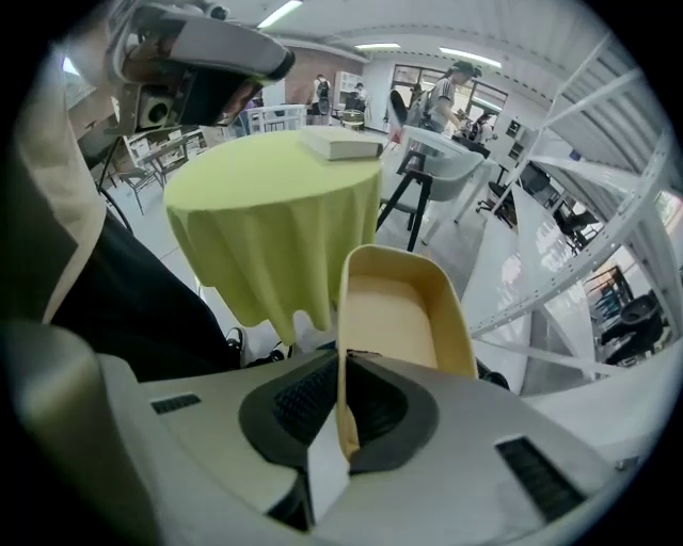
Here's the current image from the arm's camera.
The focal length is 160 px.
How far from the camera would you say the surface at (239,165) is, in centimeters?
30.4 cm.
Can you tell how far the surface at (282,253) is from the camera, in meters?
0.294 m.
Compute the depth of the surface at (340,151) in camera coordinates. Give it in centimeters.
32.3 cm.
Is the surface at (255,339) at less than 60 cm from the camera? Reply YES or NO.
NO.
